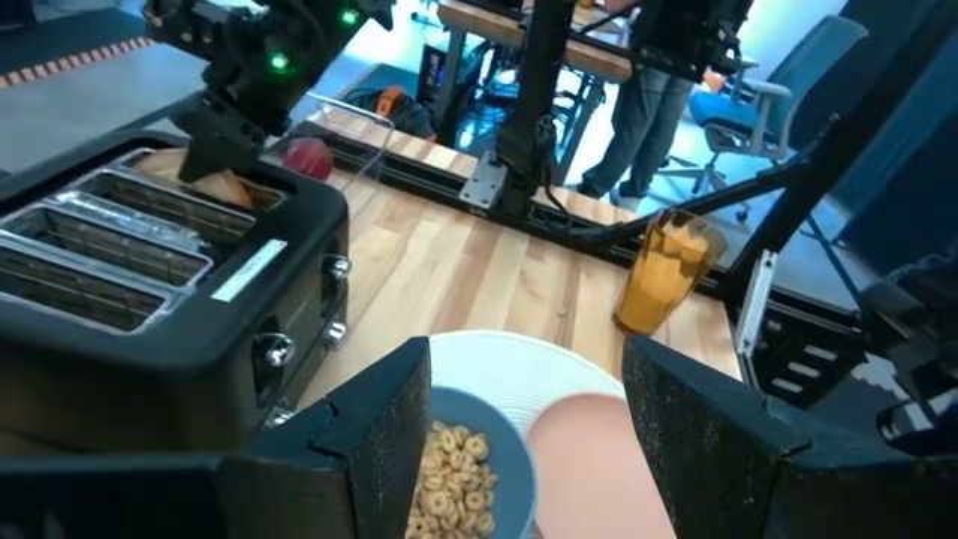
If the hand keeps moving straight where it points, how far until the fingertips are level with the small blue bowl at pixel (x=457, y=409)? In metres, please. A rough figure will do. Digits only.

0.26

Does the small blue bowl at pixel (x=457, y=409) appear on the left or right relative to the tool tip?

left

